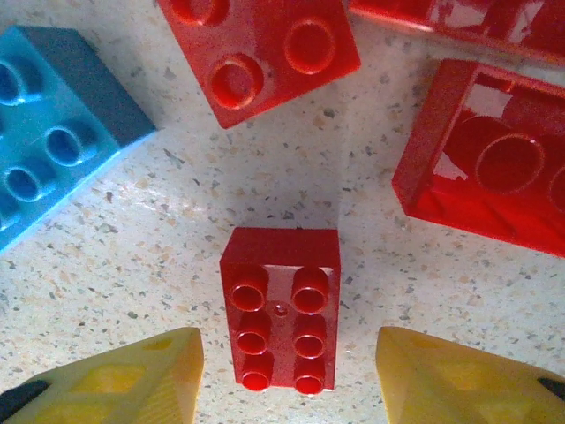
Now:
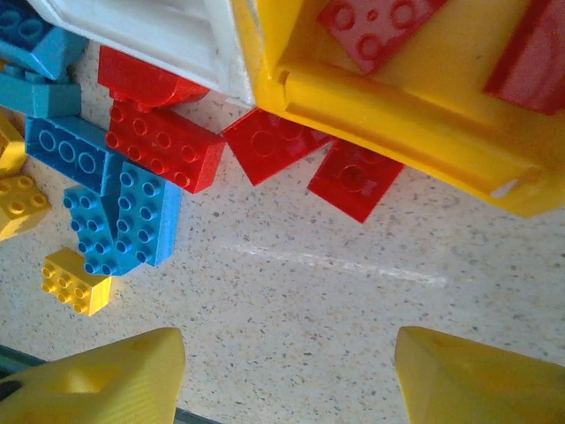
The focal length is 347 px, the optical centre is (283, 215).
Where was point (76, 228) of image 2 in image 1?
out of view
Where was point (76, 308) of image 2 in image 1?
out of view
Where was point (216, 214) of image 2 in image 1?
[133, 315]
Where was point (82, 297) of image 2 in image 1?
out of view
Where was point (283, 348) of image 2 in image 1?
out of view
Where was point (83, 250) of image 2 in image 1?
out of view
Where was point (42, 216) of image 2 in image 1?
out of view
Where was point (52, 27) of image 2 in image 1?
out of view
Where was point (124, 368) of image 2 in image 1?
on the gripper
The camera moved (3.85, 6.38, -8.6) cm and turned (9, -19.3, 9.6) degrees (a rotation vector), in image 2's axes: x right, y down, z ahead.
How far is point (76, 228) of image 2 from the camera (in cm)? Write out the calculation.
In image 1: out of view, so can't triangulate
Depth by eye ≈ 23.2 cm
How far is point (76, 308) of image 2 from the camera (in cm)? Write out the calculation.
In image 1: out of view, so can't triangulate
Depth by eye ≈ 26.3 cm
